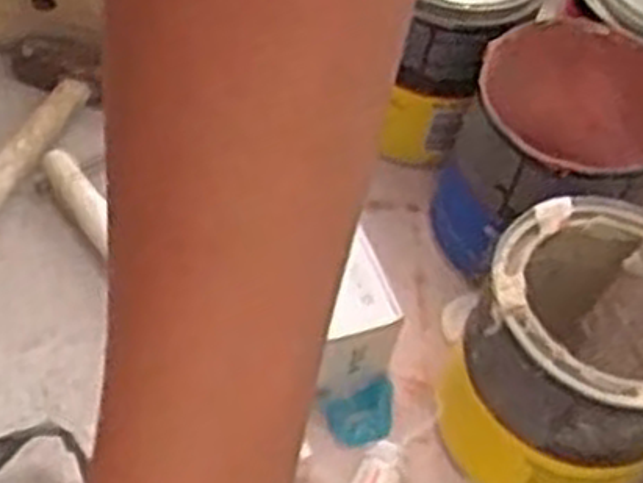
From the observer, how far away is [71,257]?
63.7 cm

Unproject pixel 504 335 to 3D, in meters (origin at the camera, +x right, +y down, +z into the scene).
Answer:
(0.078, 0.040, 0.505)

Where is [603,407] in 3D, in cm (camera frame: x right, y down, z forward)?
(11.4, 6.7, 48.5)

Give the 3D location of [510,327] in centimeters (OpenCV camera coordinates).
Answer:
(8.0, 3.6, 50.1)

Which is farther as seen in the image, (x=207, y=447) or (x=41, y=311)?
(x=41, y=311)

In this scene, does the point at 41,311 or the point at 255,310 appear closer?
the point at 255,310

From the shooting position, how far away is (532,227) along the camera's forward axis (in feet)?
1.772

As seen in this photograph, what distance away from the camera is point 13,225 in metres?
0.642

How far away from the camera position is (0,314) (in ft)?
1.995

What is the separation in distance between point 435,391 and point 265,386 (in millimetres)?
319

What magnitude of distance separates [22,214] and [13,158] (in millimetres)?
34

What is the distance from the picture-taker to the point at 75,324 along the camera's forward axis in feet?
2.006

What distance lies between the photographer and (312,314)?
1.007ft

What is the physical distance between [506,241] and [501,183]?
0.222 ft

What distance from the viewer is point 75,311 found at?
24.27 inches

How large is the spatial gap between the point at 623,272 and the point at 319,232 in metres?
0.293

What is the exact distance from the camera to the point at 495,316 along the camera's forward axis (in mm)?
509

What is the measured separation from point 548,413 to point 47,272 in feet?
0.937

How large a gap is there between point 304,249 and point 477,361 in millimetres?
253

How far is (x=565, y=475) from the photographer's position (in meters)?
0.544
